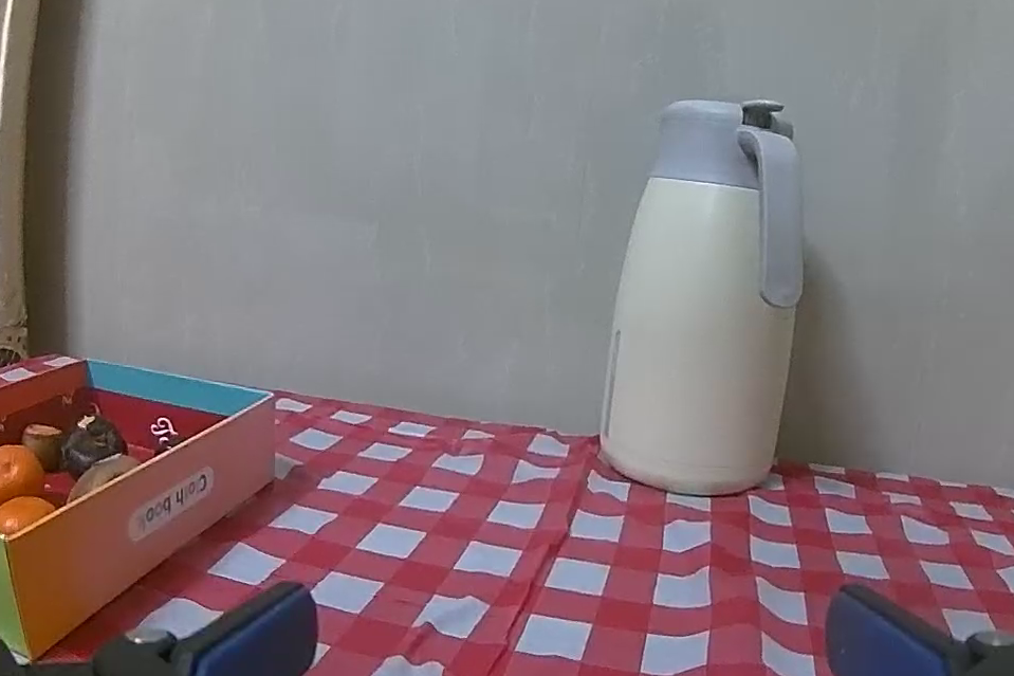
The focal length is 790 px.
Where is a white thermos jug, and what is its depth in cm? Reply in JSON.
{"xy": [708, 292], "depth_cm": 50.4}
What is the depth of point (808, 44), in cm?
57.7
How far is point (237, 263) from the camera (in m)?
0.702
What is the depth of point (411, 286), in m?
0.679
